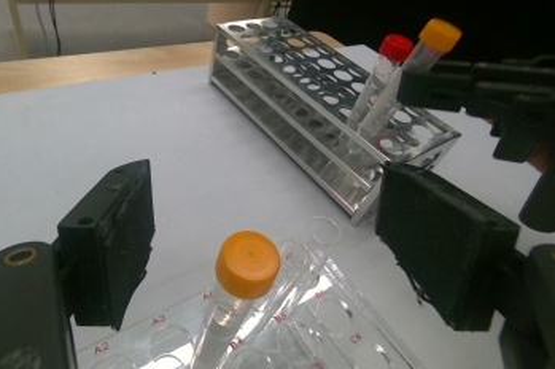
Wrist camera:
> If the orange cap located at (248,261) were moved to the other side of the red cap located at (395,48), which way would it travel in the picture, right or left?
right
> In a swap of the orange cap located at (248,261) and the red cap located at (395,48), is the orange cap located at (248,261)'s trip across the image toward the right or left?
right
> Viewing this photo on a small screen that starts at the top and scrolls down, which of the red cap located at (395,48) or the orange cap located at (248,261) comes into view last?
the orange cap
